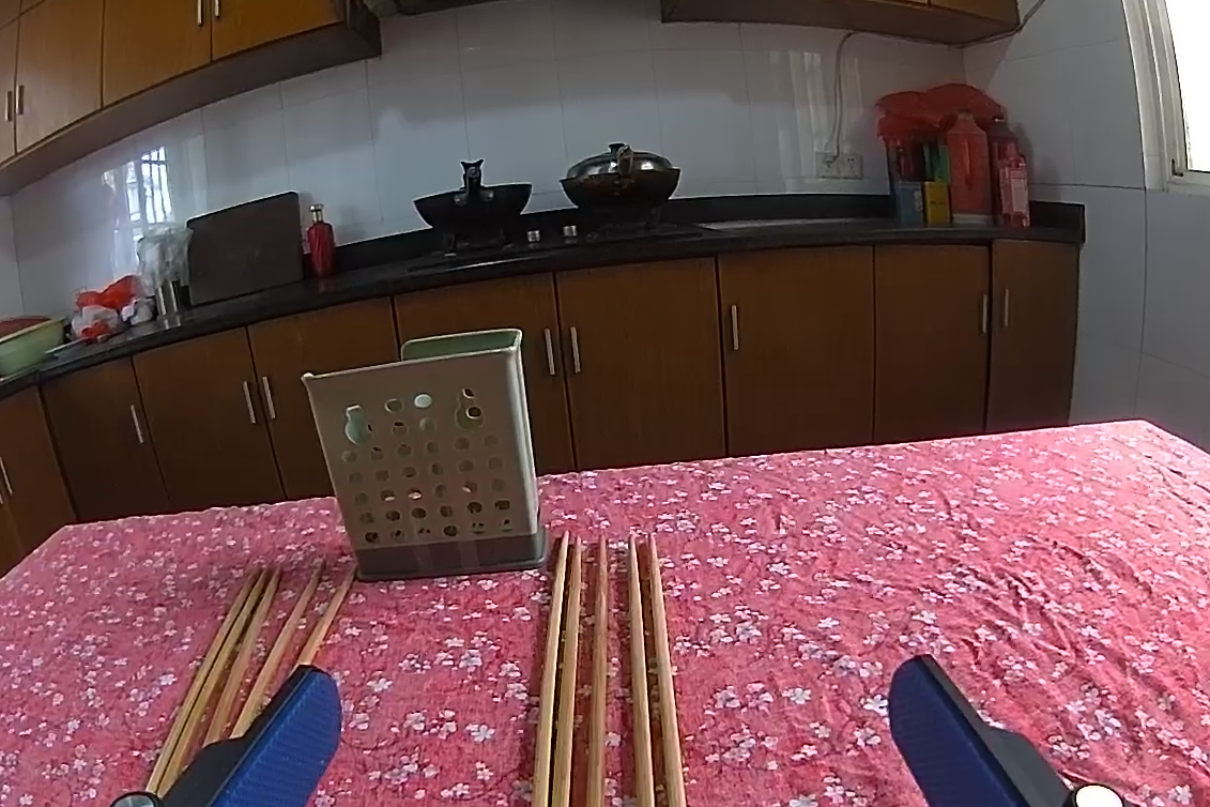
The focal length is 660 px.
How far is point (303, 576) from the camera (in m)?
0.44
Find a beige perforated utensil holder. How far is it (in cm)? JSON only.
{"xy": [424, 437], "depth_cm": 38.6}
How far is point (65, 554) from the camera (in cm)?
48.7
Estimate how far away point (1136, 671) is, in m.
0.25
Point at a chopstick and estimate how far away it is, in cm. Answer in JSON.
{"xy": [572, 592], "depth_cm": 38.5}
